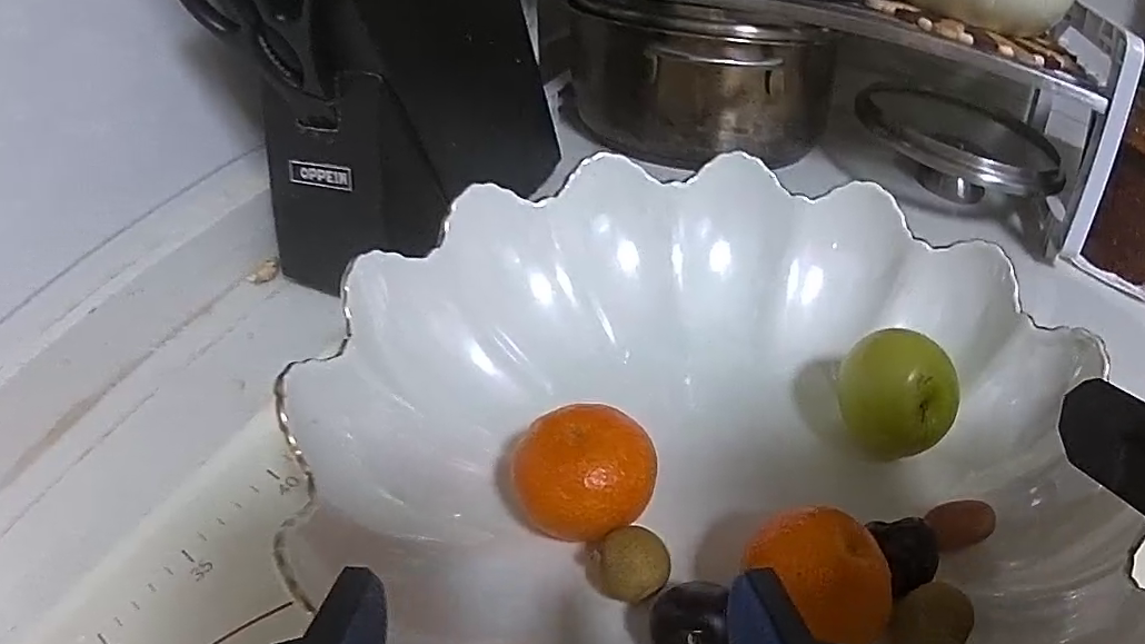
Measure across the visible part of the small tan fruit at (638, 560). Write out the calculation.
Actual size: about 2.5 cm
Edge pixels: (593, 583), (666, 547)
Apparent size = sqrt((666 - 593)^2 + (583 - 547)^2) = 81 px
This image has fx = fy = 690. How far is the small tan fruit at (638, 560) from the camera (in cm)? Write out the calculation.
Distance from the camera = focal length * actual size / apparent size = 690 * 2.5 / 81 = 21.3 cm
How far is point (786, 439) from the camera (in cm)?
25.8
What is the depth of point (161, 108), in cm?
28.3
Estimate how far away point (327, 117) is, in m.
0.279
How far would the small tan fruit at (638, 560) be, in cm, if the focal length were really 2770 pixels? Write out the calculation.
Distance from the camera = focal length * actual size / apparent size = 2770 * 2.5 / 81 = 85.5 cm
